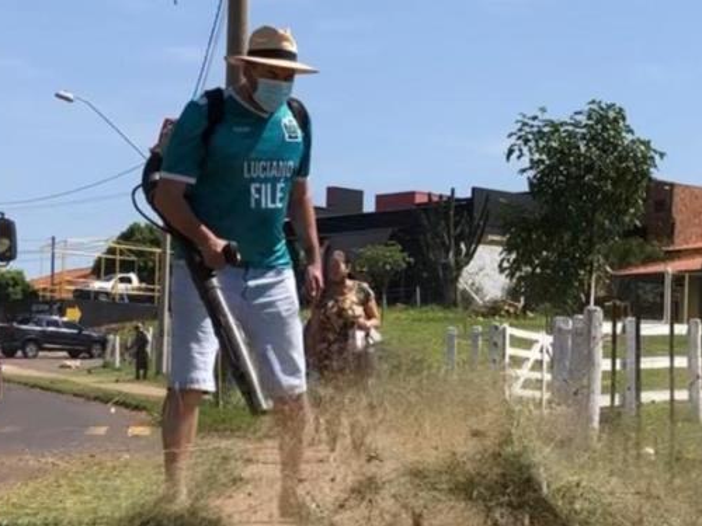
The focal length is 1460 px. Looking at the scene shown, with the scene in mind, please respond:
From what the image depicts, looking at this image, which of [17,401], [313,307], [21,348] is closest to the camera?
[313,307]

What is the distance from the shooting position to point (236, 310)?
5434mm

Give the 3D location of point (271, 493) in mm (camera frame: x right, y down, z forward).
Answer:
(-288, 835, 5281)

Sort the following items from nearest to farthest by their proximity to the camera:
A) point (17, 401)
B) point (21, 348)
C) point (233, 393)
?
point (233, 393), point (17, 401), point (21, 348)

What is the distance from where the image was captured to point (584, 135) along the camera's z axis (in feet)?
69.3

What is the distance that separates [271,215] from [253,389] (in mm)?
702

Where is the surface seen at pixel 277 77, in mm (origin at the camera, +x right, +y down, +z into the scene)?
(-273, -686, 5419)

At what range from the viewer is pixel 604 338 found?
12.7 m

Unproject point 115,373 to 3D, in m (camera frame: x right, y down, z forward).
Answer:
(-6.07, 2.86, 37.56)

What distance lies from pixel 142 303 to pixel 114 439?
6217cm

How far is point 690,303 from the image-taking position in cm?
2759

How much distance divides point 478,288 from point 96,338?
15.2 m

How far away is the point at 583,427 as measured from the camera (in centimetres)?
511

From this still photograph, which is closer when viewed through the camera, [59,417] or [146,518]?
[146,518]

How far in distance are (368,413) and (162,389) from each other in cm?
2257

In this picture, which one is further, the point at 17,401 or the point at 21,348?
the point at 21,348

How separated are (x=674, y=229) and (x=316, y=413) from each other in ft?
166

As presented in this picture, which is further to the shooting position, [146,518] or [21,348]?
[21,348]

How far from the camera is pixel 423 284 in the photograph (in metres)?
57.4

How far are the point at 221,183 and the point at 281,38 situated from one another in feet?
1.97

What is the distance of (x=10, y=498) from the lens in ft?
22.4

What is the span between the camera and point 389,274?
54558 millimetres

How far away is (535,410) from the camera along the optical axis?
4.92 metres
